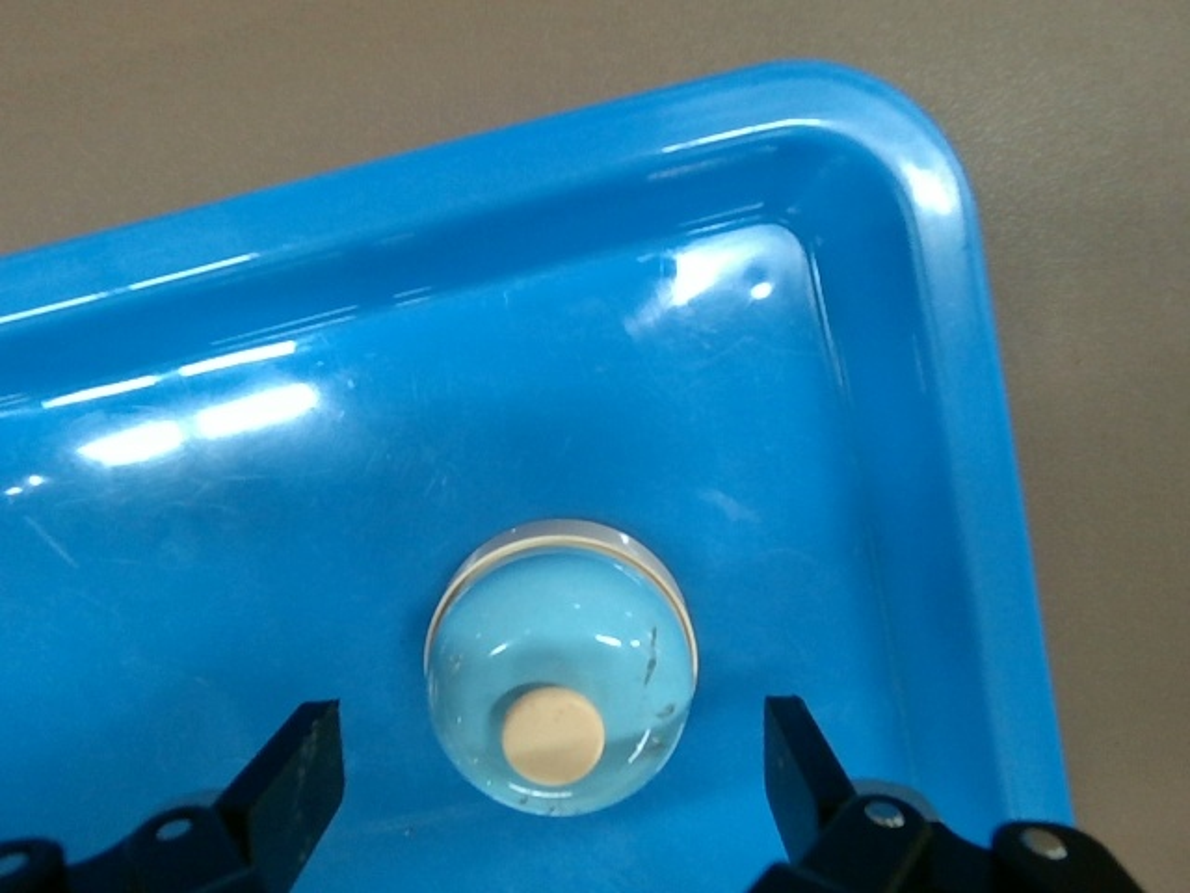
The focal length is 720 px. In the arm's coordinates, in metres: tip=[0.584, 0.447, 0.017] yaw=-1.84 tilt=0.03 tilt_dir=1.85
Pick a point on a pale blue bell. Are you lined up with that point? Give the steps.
Pale blue bell: pixel (560, 666)
Spot straight below the gripper: (551, 711)
Error right in the picture ≈ 0.004 m
Error up in the picture ≈ 0.020 m
Picture right, in the arm's axes = (cos(yaw), sin(yaw)) = (cos(-1.84), sin(-1.84)) = (-0.266, -0.964)
Picture up, in the arm's axes = (-sin(yaw), cos(yaw)) = (0.964, -0.266)
Move = error right * picture right + error up * picture up = 0.004 * (-0.266, -0.964) + 0.020 * (0.964, -0.266) = (0.018, -0.009) m
Target = tip + move = (0.584, 0.447) + (0.018, -0.009) = (0.602, 0.438) m
Length of the move = sqrt(0.018^2 + (-0.009)^2) = 0.02012 m
Lined up (within 0.02 m)? 0.02012 >= 0.02, so no
